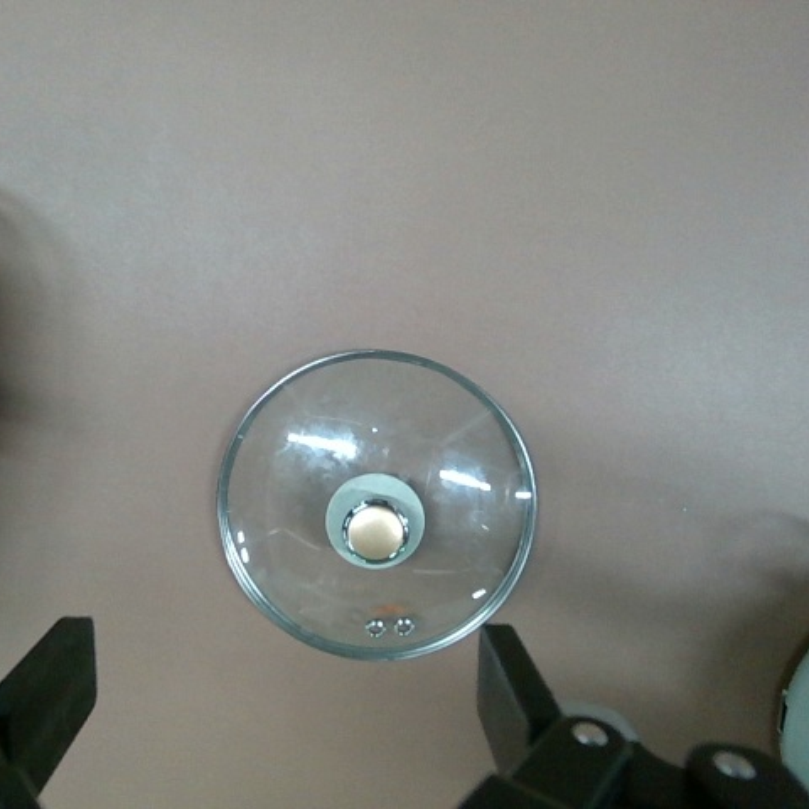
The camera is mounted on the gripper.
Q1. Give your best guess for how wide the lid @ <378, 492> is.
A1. About 24.1 centimeters.

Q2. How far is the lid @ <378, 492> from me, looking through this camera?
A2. About 45.7 centimeters.

